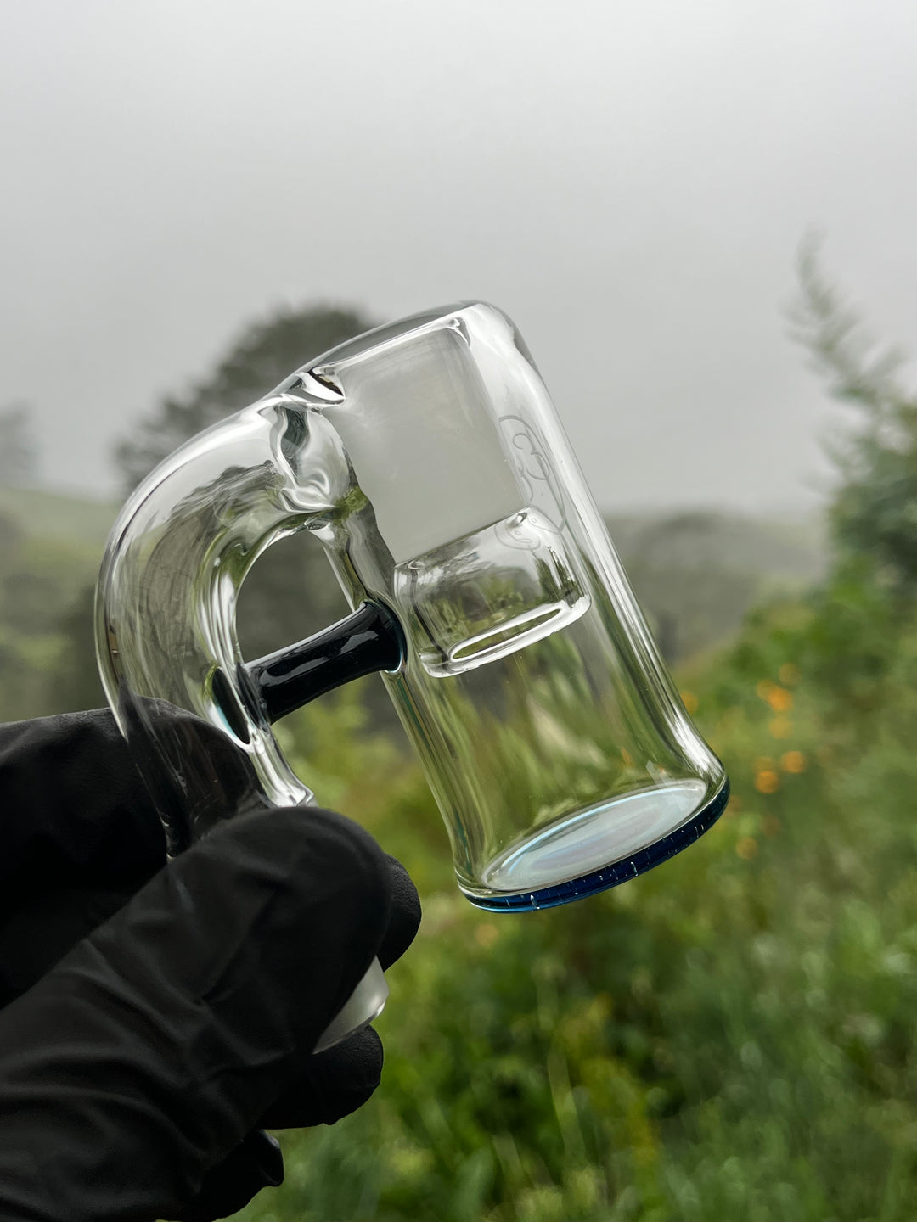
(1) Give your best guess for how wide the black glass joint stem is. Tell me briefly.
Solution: 7 mm
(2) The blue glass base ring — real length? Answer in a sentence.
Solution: It comes to about 31 mm.
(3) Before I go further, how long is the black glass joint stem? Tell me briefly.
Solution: Approximately 19 mm.
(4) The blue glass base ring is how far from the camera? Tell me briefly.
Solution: About 152 mm from the camera.
